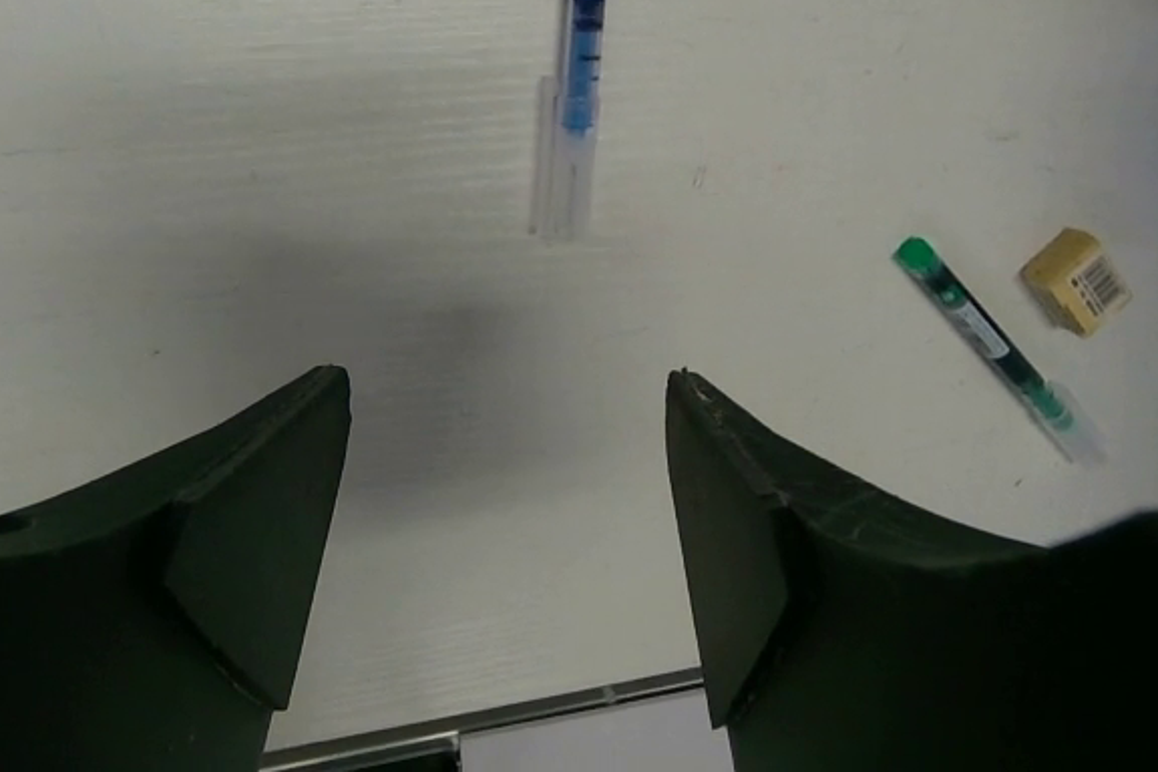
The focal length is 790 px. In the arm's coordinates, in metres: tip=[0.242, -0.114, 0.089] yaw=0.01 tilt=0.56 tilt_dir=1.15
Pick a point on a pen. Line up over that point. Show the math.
Pen: pixel (1050, 401)
Where the gripper would land: (442, 253)
Offset right in the image ≈ 0.220 m
Offset up in the image ≈ -0.071 m
Image right, in the arm's axes = (cos(yaw), sin(yaw)) = (cos(0.01), sin(0.01)) = (1.000, 0.010)
Image up, in the arm's axes = (-sin(yaw), cos(yaw)) = (-0.010, 1.000)
Move = offset right × image right + offset up × image up = 0.220 × (1.000, 0.010) + (-0.071) × (-0.010, 1.000) = (0.221, -0.069) m
Goal = tip + move = (0.242, -0.114) + (0.221, -0.069) = (0.463, -0.183) m
Distance to move = √(0.221² + (-0.069)²) = 0.232 m
Lined up to begin with (within 0.02 m)? 0.232 ≥ 0.02, so no
